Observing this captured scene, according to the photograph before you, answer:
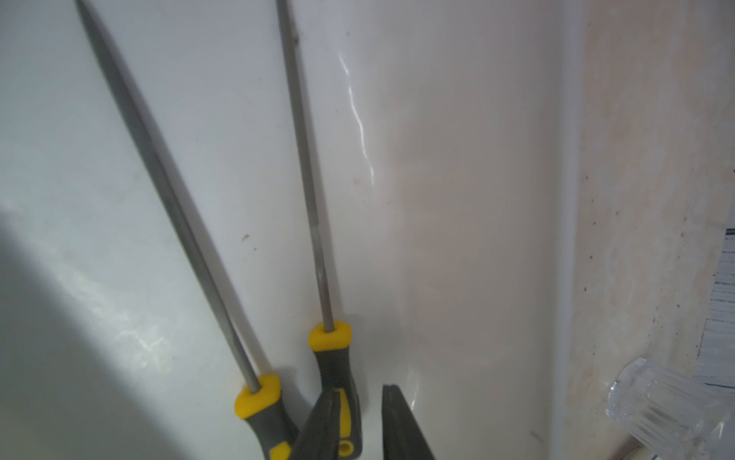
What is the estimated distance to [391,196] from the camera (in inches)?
4.01

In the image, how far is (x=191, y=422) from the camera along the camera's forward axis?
94 mm

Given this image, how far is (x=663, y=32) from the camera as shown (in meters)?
0.146

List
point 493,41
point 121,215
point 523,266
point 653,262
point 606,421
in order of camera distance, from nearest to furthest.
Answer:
1. point 121,215
2. point 493,41
3. point 523,266
4. point 653,262
5. point 606,421

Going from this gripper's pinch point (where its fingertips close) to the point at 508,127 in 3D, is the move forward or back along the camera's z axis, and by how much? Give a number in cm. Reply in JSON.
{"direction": "forward", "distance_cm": 2.5}

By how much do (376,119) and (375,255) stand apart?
0.048 meters

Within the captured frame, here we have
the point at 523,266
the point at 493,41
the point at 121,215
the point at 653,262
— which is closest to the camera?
the point at 121,215

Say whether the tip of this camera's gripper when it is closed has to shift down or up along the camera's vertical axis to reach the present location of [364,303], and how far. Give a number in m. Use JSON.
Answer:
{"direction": "up", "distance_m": 0.025}

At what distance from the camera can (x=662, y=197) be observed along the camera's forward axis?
0.190 metres

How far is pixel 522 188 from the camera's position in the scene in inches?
5.28

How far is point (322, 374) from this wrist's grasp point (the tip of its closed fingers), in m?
0.017

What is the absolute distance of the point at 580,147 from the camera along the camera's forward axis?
144 millimetres

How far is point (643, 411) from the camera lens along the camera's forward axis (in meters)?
0.243

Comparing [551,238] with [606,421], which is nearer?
[551,238]

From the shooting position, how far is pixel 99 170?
68 mm

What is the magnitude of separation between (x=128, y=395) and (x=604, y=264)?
0.268 m

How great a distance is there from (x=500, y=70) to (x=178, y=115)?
4.84 inches

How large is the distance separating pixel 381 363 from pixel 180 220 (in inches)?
3.80

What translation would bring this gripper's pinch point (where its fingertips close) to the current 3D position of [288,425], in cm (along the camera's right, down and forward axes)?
(-2.9, 1.6, 0.3)

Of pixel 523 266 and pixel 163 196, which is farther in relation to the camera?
pixel 523 266

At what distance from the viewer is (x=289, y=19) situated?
0.075 m

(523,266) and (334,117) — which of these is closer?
(334,117)

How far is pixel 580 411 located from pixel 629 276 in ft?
0.393

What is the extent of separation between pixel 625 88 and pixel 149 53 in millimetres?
221

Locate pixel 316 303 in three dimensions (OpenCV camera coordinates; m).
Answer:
(-0.018, 0.024, 0.101)

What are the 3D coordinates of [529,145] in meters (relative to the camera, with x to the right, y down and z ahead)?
(0.084, -0.043, 0.129)

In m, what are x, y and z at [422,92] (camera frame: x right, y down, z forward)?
(0.023, -0.052, 0.099)
